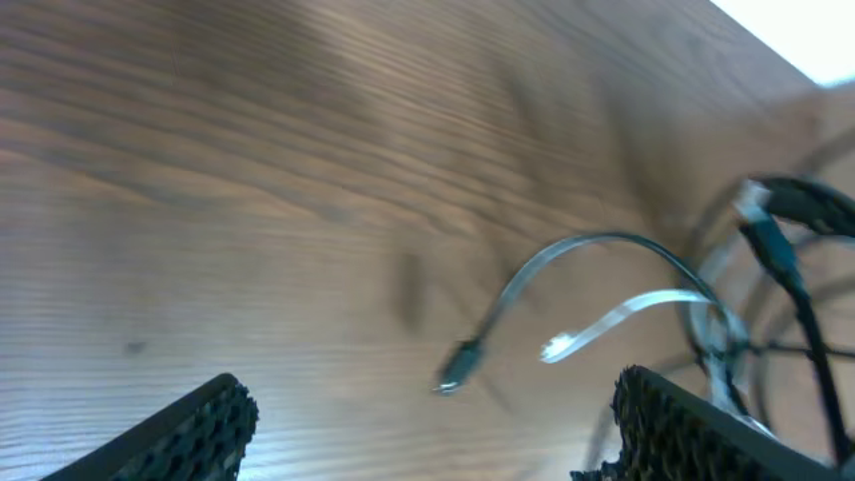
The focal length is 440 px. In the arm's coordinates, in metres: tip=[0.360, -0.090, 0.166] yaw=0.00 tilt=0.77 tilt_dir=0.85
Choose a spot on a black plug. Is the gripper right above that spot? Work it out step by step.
Black plug: pixel (464, 360)
Spot straight below the gripper: (257, 324)
Error right in the image: about 0.147 m
Error up in the image: about -0.033 m
Image right, in the arm's axes = (cos(yaw), sin(yaw)) = (cos(0.00), sin(0.00)) = (1.000, 0.000)
Image up, in the arm's axes = (-sin(yaw), cos(yaw)) = (0.000, 1.000)
Move = error right * image right + error up * image up = 0.147 * (1.000, 0.000) + (-0.033) * (0.000, 1.000) = (0.147, -0.033) m
Target = tip + move = (0.360, -0.090) + (0.147, -0.033) = (0.507, -0.123) m
Distance to move = sqrt(0.147^2 + (-0.033)^2) = 0.151 m
Lined up (within 0.02 m)? 0.151 >= 0.02, so no
